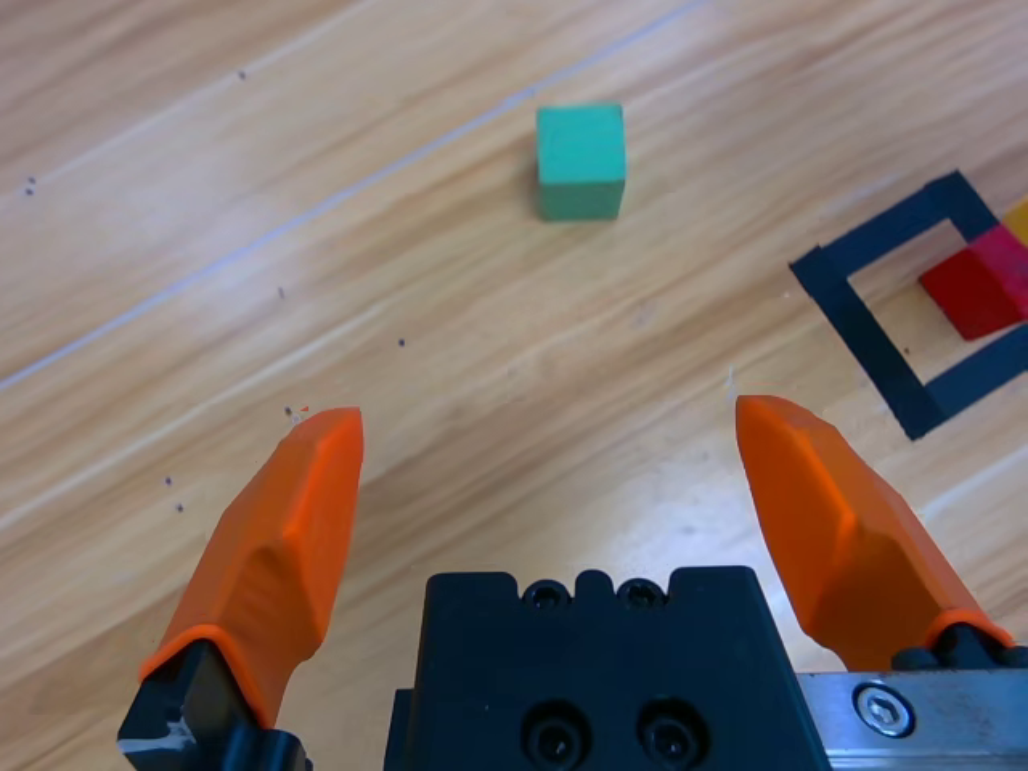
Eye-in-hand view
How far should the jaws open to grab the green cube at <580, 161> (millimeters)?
41 mm.
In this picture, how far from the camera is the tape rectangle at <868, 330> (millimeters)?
309 mm.
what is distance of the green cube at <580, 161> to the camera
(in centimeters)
29.1 cm.
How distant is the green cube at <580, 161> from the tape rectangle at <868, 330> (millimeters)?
164 mm.
